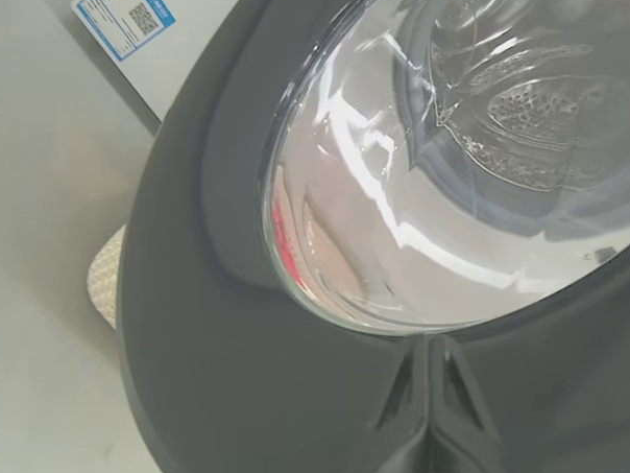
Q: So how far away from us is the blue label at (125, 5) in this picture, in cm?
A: Maybe 56.5 cm.
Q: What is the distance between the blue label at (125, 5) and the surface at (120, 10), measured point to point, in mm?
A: Roughly 10 mm.
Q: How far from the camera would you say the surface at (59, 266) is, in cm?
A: The depth is 54.4 cm.
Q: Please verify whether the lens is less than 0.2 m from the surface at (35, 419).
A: No
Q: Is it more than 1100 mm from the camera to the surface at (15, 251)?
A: No
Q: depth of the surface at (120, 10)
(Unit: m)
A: Somewhere near 0.572 m.
